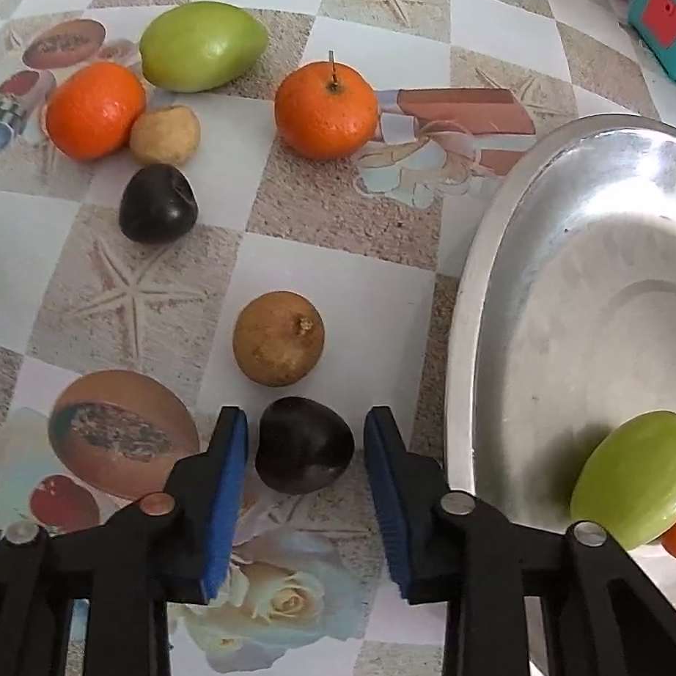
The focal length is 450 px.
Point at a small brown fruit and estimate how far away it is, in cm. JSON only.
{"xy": [280, 325], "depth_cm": 11.9}
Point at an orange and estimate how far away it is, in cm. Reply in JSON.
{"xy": [92, 113], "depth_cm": 13.6}
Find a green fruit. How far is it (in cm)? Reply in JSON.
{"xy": [194, 47], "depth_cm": 14.5}
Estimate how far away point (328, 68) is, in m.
0.138
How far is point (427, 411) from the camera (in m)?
0.133
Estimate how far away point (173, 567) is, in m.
0.065
